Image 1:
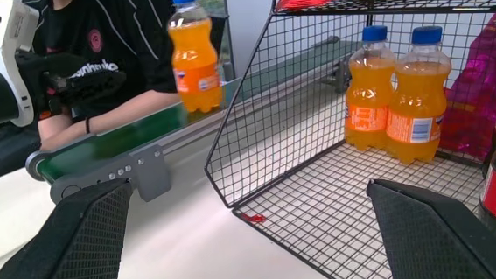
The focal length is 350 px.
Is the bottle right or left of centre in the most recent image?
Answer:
right
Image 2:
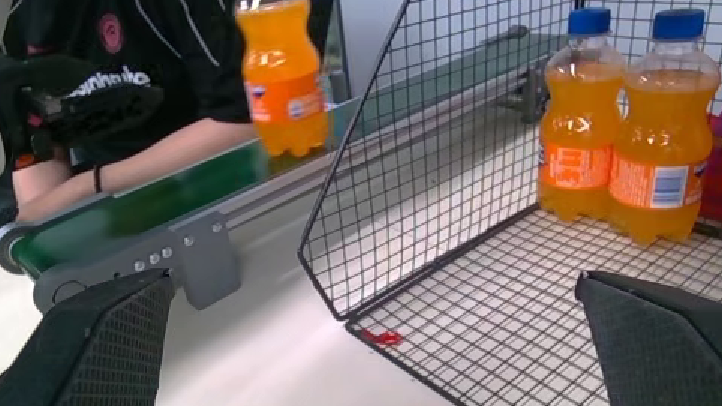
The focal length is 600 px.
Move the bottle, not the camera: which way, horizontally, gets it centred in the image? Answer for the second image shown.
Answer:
left
